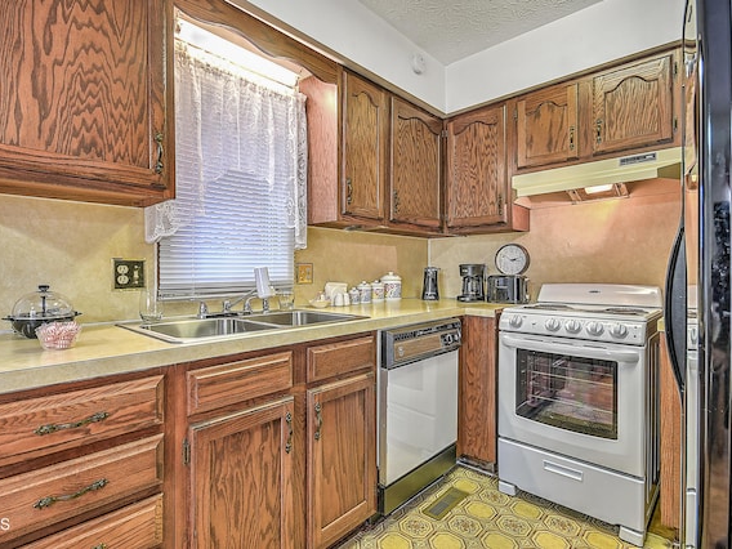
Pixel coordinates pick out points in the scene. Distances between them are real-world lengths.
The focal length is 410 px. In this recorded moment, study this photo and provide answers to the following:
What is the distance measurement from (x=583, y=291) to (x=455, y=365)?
905 millimetres

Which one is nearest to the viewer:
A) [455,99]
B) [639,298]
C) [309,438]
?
[309,438]

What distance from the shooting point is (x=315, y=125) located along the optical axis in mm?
2251

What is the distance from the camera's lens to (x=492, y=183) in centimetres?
267

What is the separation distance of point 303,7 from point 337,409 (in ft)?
5.82

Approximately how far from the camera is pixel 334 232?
2.52 m

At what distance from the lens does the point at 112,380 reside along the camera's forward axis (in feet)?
3.43

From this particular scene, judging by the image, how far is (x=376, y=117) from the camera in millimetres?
2361

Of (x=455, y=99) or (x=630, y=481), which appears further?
(x=455, y=99)

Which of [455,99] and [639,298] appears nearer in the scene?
[639,298]

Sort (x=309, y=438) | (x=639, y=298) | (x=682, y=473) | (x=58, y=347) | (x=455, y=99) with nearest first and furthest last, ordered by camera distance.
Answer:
(x=682, y=473) → (x=58, y=347) → (x=309, y=438) → (x=639, y=298) → (x=455, y=99)

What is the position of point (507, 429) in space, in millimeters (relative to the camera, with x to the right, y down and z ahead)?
(750, 827, 2208)

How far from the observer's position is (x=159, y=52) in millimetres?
1422

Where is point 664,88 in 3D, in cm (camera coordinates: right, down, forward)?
(149, -93, 209)

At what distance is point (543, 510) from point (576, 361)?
760 millimetres

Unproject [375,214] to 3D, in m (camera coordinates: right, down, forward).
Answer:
(0.05, -0.35, 2.37)

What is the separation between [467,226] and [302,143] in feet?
4.05

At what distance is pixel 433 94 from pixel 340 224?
115cm

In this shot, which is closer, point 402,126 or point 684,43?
point 684,43

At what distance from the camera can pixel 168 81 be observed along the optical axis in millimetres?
1453

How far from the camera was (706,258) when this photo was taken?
22.4 inches

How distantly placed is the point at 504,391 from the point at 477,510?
0.60 metres

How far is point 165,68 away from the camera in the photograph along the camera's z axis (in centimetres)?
144
